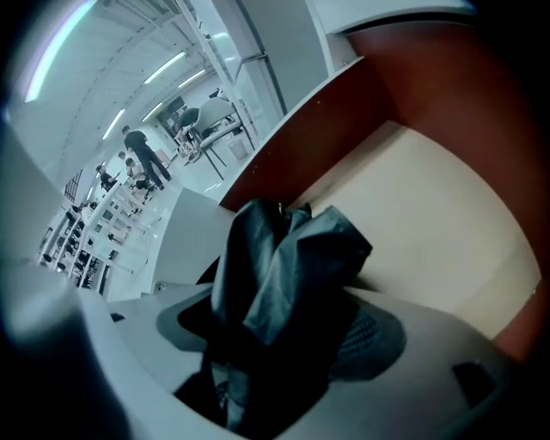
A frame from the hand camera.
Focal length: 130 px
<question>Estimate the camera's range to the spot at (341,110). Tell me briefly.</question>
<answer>Measured from the camera, the spot at (341,110) is 11.5 centimetres away.</answer>
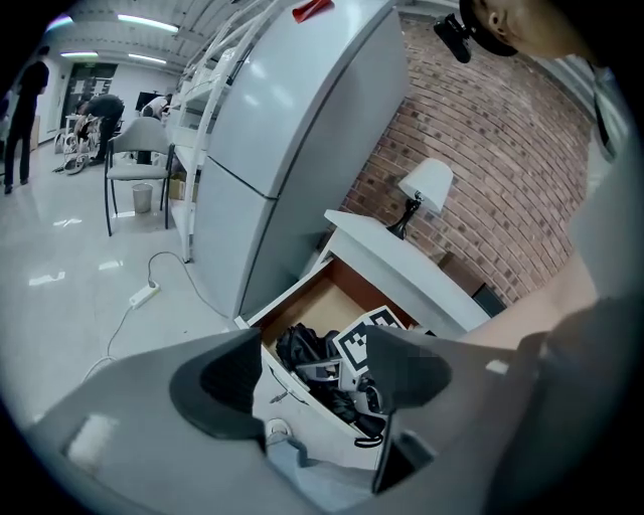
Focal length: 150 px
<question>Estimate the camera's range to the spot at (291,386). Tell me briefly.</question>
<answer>Measured from the camera, the spot at (291,386) is 19.1 centimetres away.</answer>
